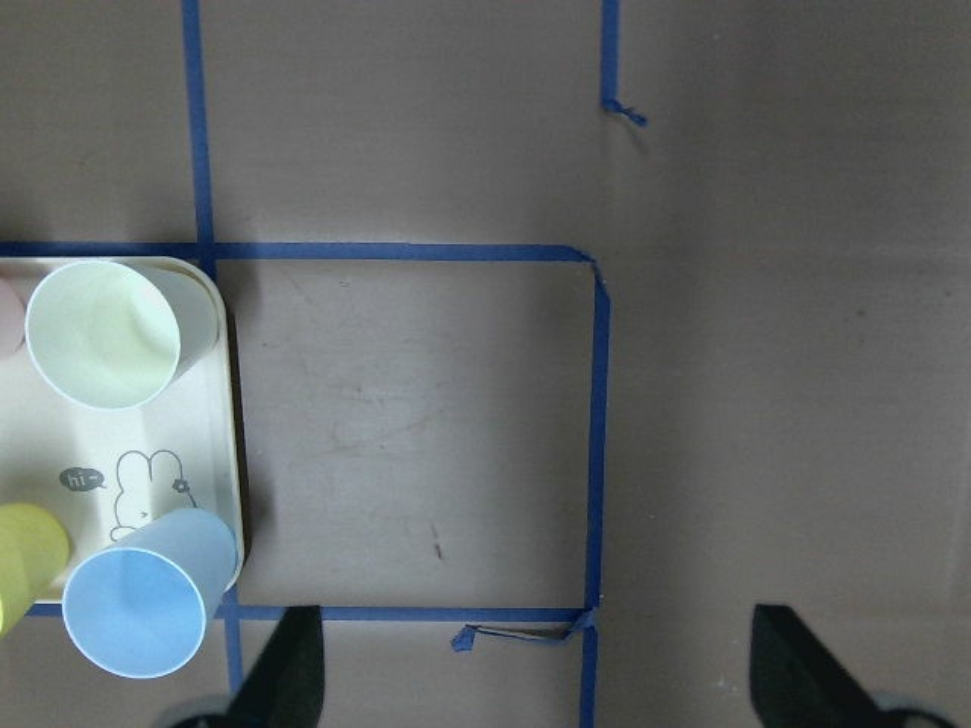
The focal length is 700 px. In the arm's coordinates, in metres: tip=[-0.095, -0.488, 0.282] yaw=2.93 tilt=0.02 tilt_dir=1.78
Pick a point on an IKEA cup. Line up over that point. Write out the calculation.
IKEA cup: pixel (35, 549)
Where the gripper would land: (509, 399)
Offset right in the picture ≈ -0.286 m
Offset up in the picture ≈ -0.079 m
Picture right, in the arm's axes = (cos(yaw), sin(yaw)) = (cos(2.93), sin(2.93)) = (-0.978, 0.210)
Picture up, in the arm's axes = (-sin(yaw), cos(yaw)) = (-0.210, -0.978)
Move = offset right × picture right + offset up × picture up = -0.286 × (-0.978, 0.210) + (-0.079) × (-0.210, -0.978) = (0.296, 0.017) m
New position = tip + move = (-0.095, -0.488) + (0.296, 0.017) = (0.201, -0.471) m
Length of the move = √(0.296² + 0.017²) = 0.296 m
Lined up already (within 0.02 m)? 0.296 ≥ 0.02, so no
